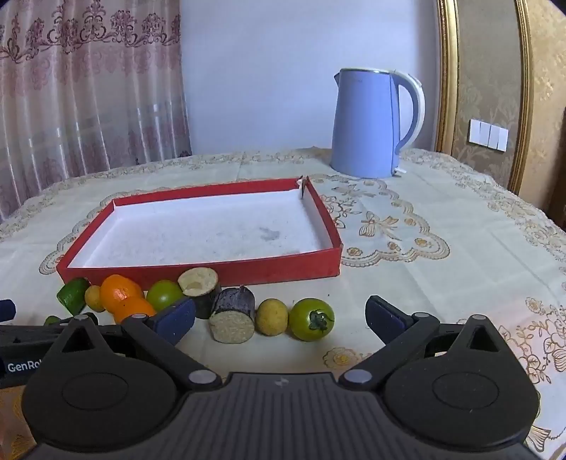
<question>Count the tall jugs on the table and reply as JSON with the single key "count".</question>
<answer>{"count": 1}</answer>
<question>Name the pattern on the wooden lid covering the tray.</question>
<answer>The tray has no lid; it's open.</answer>
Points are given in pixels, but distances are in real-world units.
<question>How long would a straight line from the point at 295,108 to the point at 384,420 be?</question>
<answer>Approximately 119.5 centimeters.</answer>
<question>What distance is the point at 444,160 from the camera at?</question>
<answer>Approximately 66.7 centimeters.</answer>
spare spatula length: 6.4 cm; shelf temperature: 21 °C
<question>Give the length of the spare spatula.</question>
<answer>6.4 cm</answer>
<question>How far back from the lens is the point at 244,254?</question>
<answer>Approximately 29.3 centimeters.</answer>
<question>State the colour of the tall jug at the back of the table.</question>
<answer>Blue, with a pale handle</answer>
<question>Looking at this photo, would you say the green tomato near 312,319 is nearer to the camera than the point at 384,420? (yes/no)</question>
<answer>No.</answer>
